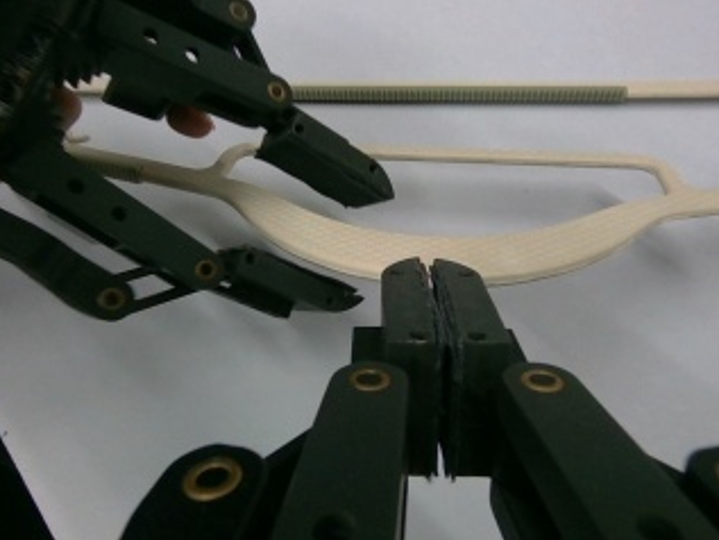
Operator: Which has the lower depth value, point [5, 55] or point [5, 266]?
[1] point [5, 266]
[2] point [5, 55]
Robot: 2
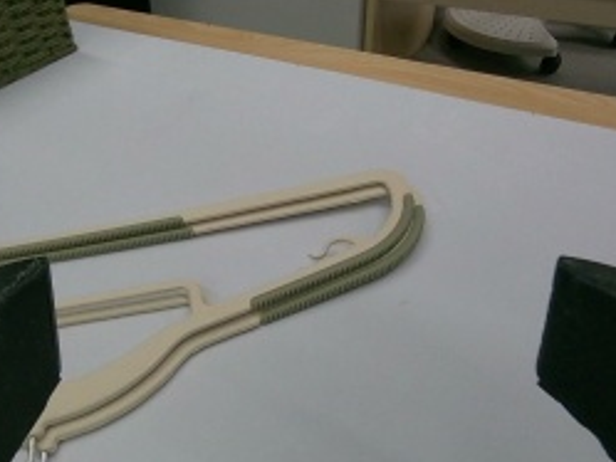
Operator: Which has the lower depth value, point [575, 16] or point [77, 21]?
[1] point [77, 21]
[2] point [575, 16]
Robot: 1
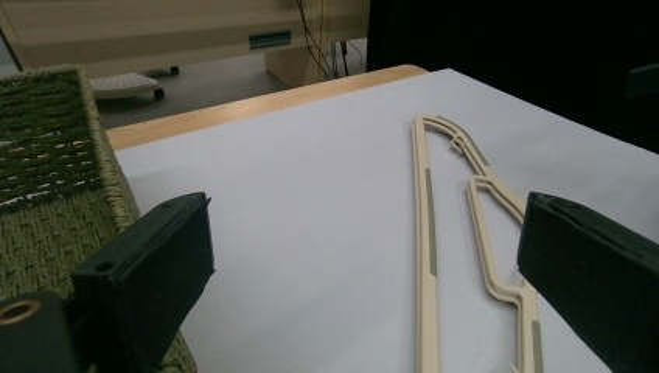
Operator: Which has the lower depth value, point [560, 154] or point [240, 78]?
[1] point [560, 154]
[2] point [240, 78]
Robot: 1
